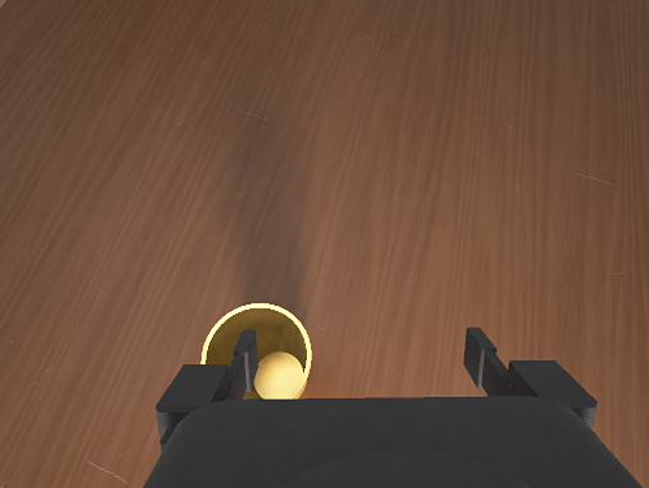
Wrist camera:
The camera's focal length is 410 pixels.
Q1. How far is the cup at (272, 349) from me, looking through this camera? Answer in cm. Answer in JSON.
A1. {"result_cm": 37}

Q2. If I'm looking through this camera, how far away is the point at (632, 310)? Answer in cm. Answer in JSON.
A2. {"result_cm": 39}

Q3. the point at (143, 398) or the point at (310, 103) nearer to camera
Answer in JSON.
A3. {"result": "point at (143, 398)"}

